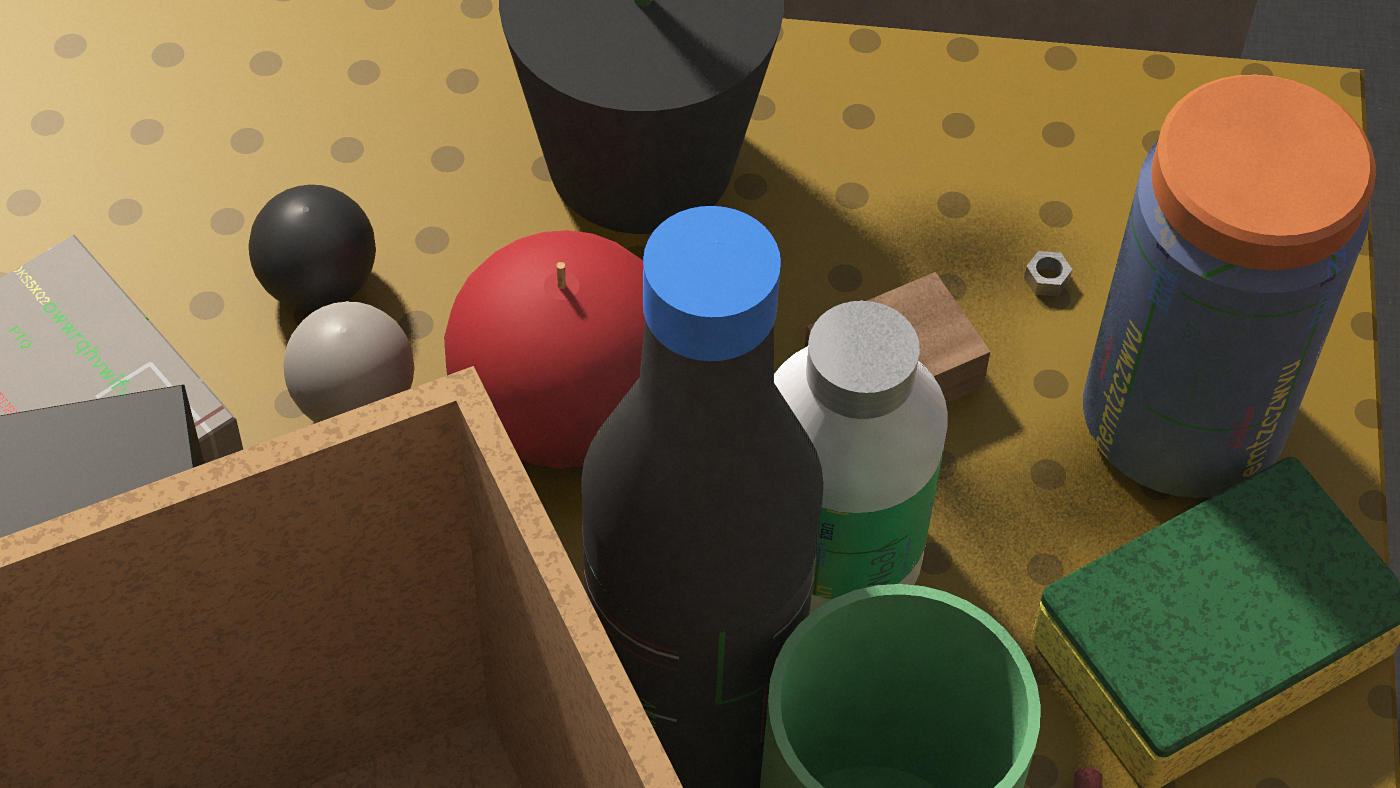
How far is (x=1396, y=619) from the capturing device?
0.764 metres

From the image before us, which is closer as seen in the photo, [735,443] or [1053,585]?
[735,443]

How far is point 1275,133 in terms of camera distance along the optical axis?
2.384ft

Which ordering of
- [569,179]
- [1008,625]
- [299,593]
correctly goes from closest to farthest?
[299,593] → [1008,625] → [569,179]

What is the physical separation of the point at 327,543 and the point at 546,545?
0.243 ft

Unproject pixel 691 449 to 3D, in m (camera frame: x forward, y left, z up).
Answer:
(0.615, 0.002, -0.013)

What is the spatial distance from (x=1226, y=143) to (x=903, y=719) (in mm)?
181

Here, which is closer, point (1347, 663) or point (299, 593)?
point (299, 593)

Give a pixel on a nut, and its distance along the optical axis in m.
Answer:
(1052, 264), 0.863 m

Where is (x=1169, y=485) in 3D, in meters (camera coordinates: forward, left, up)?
(0.809, -0.143, -0.028)

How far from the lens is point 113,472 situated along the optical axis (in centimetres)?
70.1

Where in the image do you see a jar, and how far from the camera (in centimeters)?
(1227, 282), 72.2 centimeters

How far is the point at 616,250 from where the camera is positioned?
2.602 ft

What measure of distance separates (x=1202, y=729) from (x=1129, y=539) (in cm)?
8.4

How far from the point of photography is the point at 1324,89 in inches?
35.83

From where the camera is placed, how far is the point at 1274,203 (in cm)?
71.3

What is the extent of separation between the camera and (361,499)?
64.8 centimetres

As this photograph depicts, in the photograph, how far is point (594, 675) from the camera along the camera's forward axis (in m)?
0.592

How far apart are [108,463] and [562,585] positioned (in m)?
0.161
